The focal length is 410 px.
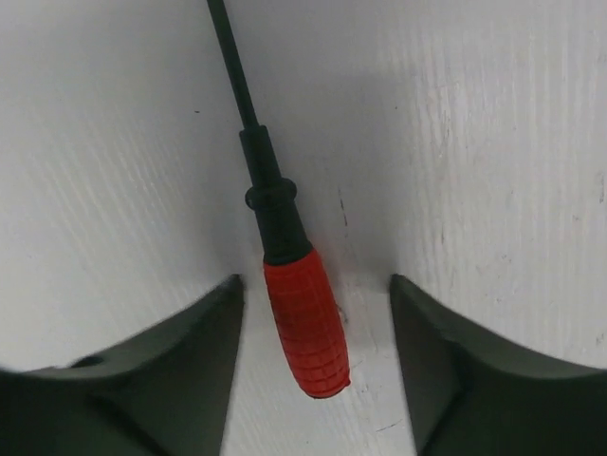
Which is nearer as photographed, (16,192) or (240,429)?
(16,192)

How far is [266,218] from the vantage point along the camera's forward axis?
0.132 meters

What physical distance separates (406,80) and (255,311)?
3.87 inches

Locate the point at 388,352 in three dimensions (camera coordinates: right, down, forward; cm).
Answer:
(3.5, 5.1, 16.6)

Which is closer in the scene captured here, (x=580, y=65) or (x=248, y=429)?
(x=580, y=65)

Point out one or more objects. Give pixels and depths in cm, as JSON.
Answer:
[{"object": "screwdriver", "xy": [303, 318], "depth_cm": 13.9}]

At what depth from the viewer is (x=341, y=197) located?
13.8cm

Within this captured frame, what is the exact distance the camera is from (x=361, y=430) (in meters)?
0.186

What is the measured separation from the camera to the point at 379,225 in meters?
0.141

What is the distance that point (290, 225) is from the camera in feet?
0.438

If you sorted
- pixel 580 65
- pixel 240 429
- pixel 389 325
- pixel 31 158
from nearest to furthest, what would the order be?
pixel 580 65 < pixel 31 158 < pixel 389 325 < pixel 240 429

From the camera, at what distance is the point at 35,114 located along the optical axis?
131mm

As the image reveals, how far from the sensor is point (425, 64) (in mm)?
119

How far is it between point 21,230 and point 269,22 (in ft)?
0.370

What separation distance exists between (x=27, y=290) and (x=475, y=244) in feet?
0.553

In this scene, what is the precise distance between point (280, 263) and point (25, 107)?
93 millimetres

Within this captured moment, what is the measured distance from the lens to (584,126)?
4.89 inches

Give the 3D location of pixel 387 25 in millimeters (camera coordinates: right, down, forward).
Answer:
(24, -57, 115)
